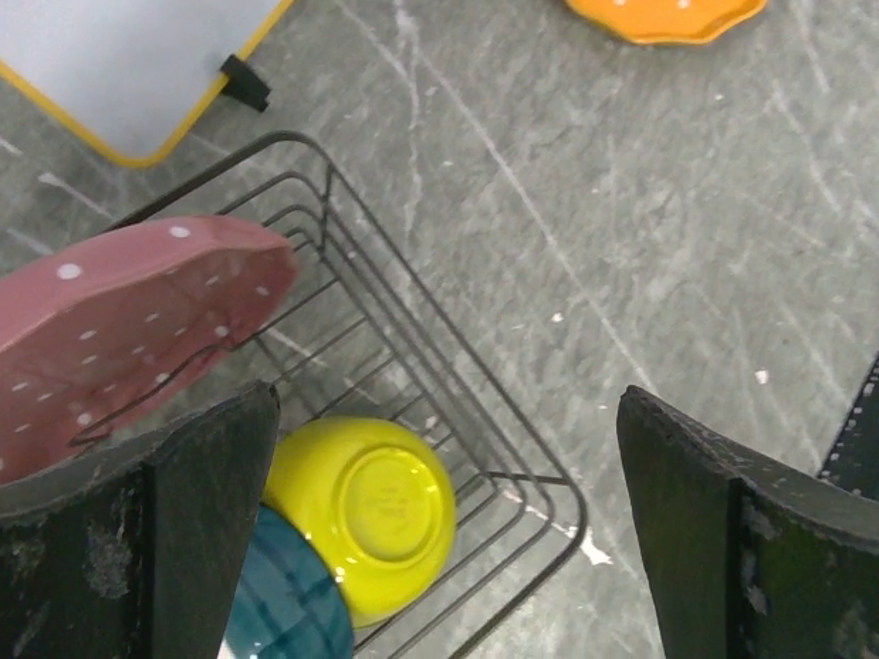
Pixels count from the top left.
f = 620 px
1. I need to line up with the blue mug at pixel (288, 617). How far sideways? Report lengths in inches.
2.7 in to the left.
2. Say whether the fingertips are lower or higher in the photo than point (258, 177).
Lower.
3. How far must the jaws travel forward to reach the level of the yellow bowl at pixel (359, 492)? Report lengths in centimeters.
Around 4.2 cm.
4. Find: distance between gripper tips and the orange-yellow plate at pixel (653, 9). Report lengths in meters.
Around 0.430 m.
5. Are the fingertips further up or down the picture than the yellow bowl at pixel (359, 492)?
Up.
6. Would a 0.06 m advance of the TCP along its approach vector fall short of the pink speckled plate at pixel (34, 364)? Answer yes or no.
No.
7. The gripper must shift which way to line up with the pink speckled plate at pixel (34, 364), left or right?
Left.
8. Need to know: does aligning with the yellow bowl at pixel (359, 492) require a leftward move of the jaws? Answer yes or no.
Yes.
